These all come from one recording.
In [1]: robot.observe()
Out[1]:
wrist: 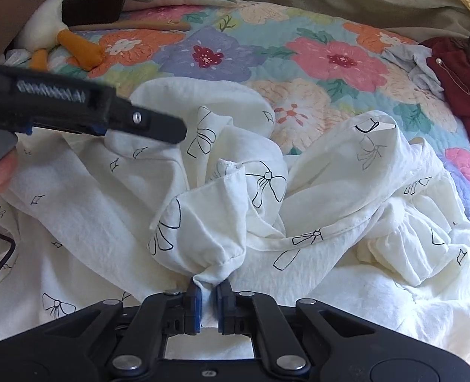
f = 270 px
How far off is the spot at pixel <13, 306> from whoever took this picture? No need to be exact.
Around 16 cm.
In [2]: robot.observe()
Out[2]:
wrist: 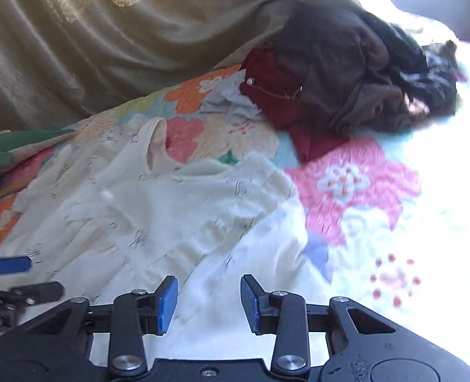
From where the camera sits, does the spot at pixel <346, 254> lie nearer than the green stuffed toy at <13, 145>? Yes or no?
Yes.
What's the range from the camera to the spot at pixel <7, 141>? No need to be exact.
Around 47 cm.
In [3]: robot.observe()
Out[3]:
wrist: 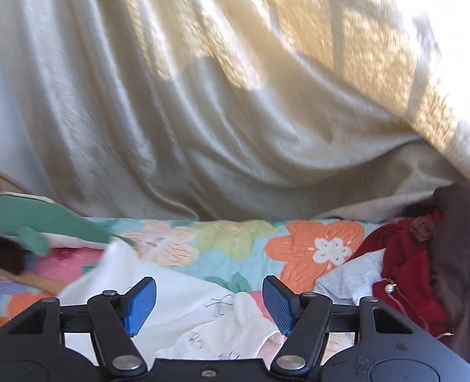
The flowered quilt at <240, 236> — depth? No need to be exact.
Around 44 cm.
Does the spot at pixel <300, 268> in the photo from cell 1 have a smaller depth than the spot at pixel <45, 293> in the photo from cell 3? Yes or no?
Yes.
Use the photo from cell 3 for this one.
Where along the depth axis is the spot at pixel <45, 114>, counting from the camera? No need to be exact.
Around 66 cm.
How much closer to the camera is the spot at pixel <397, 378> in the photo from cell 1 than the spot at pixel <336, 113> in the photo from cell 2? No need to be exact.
29 cm.
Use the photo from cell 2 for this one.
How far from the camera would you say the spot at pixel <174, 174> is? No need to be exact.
Around 35 cm.
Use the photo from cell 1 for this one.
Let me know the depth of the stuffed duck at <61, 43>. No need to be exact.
Around 38 cm.
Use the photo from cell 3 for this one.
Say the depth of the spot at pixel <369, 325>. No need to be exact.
Around 7 cm.
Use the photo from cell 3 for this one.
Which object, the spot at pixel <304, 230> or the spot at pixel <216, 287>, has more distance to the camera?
The spot at pixel <304, 230>.
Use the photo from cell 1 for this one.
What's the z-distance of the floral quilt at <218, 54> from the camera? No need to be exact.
Around 36 cm.
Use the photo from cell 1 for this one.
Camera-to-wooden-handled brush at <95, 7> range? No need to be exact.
Around 42 cm.
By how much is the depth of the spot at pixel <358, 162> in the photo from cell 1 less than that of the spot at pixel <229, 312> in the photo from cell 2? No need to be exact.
6 cm.
